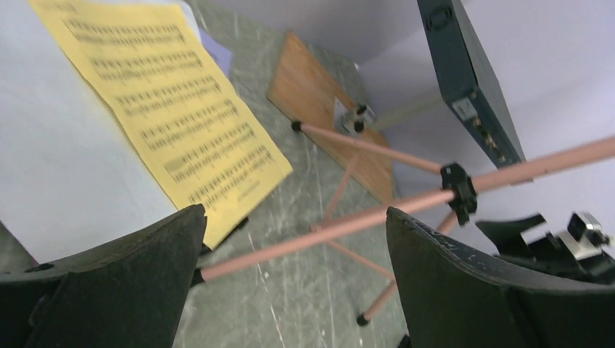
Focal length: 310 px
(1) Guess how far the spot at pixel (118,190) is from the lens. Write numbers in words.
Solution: Twenty-eight centimetres
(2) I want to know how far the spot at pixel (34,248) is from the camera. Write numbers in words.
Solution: Twenty-one centimetres
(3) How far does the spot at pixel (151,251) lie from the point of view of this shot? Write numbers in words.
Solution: Ten centimetres
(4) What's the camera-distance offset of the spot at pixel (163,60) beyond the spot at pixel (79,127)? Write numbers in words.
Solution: Twelve centimetres
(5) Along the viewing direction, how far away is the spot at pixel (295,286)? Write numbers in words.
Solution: Forty-seven centimetres
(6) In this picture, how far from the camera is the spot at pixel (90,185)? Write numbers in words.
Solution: Twenty-six centimetres
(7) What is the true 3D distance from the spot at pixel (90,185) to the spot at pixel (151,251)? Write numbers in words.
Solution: Twenty-one centimetres
